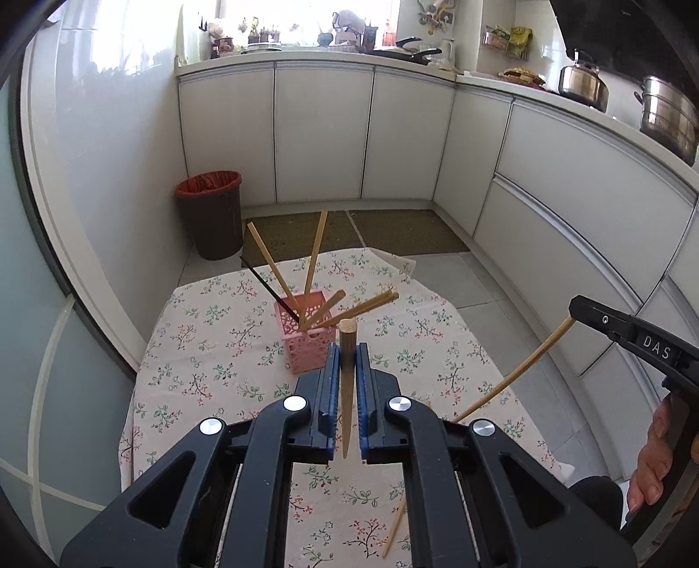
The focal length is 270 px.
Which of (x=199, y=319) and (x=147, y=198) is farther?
(x=147, y=198)

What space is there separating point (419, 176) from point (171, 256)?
1165 mm

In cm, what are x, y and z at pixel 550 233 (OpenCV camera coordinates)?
(63.5, -16.5, 67.2)

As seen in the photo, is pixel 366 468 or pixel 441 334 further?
pixel 441 334

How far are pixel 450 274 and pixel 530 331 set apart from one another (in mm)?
397

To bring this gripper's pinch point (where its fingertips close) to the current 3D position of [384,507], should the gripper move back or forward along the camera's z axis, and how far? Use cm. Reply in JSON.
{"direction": "forward", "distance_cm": 12.0}

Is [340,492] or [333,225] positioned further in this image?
[333,225]

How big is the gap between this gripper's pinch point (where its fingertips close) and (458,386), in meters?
0.336

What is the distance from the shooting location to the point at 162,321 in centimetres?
42.9

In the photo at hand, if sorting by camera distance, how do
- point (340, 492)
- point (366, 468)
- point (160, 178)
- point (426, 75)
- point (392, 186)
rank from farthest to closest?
1. point (392, 186)
2. point (426, 75)
3. point (160, 178)
4. point (366, 468)
5. point (340, 492)

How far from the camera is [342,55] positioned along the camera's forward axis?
76.3 centimetres

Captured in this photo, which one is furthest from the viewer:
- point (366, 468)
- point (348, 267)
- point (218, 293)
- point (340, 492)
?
point (348, 267)

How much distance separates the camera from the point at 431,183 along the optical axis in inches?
50.54

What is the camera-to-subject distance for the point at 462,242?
47.75 inches

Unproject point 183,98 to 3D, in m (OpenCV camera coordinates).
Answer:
(-0.661, -0.742, 0.718)

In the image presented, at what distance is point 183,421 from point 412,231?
116.8 cm

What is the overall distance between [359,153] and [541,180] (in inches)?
30.07

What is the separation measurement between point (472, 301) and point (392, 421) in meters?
0.960

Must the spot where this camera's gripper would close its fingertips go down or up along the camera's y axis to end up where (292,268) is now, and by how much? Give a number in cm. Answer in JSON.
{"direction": "up", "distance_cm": 7.0}

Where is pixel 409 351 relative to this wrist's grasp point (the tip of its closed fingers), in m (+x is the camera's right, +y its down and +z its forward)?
(0.100, 0.075, 0.306)

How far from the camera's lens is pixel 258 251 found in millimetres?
1035

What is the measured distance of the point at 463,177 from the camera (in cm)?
106.9

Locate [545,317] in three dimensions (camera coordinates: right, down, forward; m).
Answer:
(0.661, 0.106, 0.731)

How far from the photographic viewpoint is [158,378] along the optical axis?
0.345 m

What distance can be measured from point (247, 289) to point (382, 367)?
29.7cm

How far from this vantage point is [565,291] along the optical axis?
63.7 cm

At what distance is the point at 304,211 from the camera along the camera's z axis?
125.6 cm
